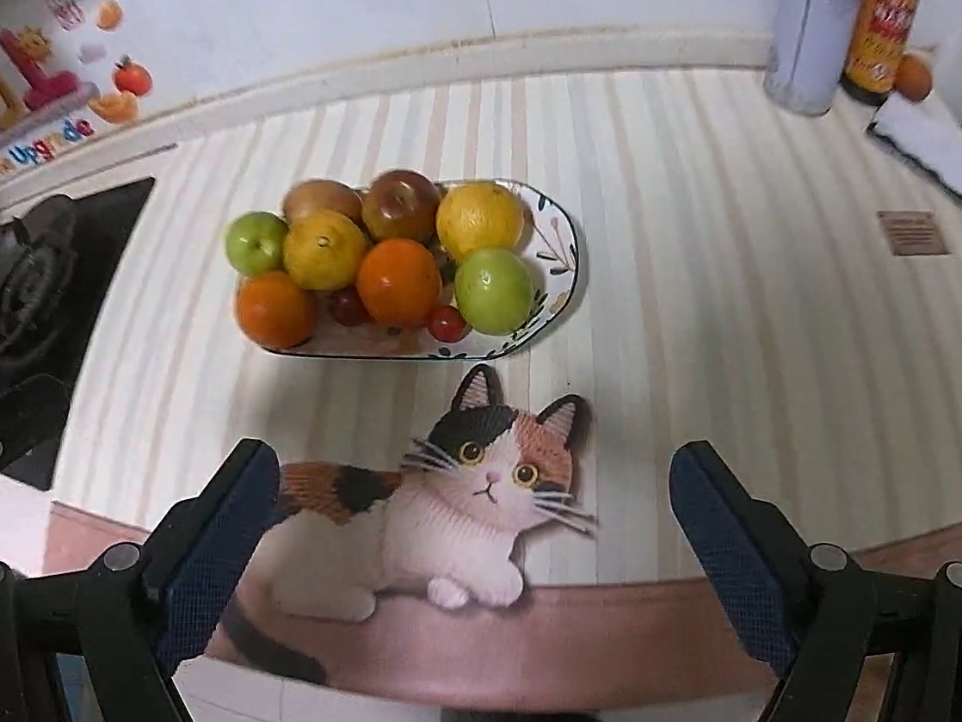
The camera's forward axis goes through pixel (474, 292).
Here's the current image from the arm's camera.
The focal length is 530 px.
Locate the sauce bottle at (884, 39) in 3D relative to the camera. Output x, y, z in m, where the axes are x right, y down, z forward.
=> (0.408, -0.258, 0.358)
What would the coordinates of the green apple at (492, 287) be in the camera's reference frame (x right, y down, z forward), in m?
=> (0.013, -0.008, 0.335)
